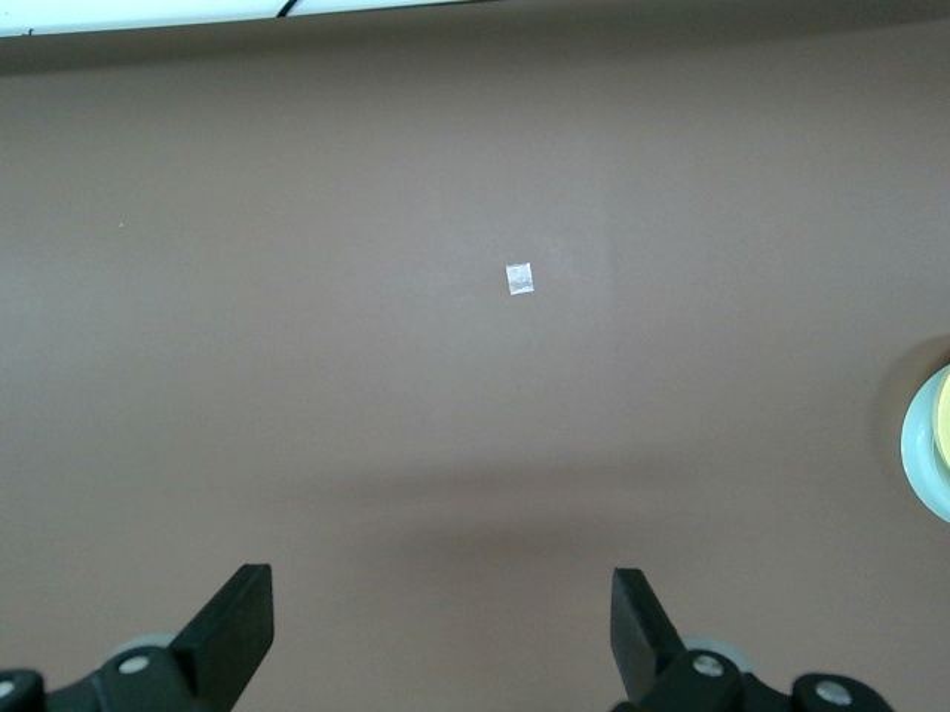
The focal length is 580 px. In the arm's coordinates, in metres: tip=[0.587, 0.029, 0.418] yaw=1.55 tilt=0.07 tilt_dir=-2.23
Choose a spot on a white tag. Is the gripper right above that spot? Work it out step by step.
White tag: pixel (518, 279)
Where the gripper would land: (493, 403)
Offset right in the picture ≈ 0.029 m
Offset up in the picture ≈ 0.124 m
Picture right, in the arm's axes = (cos(yaw), sin(yaw)) = (cos(1.55), sin(1.55)) = (0.021, 1.000)
Picture up, in the arm's axes = (-sin(yaw), cos(yaw)) = (-1.000, 0.021)
Move = offset right × picture right + offset up × picture up = 0.029 × (0.021, 1.000) + 0.124 × (-1.000, 0.021) = (-0.123, 0.032) m
New position = tip + move = (0.587, 0.029) + (-0.123, 0.032) = (0.464, 0.061) m
Distance to move = √((-0.123)² + 0.032²) = 0.127 m
Lined up (within 0.02 m)? 0.127 ≥ 0.02, so no
